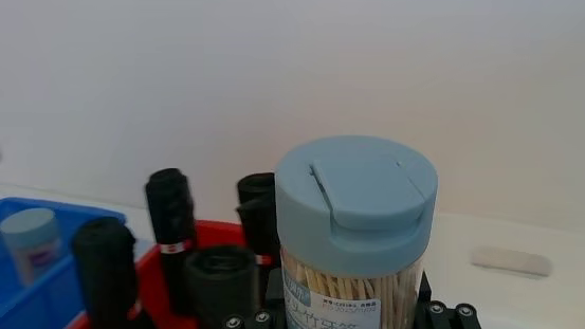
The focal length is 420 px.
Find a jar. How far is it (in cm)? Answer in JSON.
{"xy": [353, 194], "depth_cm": 10.4}
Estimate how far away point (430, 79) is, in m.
0.452
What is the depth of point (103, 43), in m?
0.536
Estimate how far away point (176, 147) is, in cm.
57.2
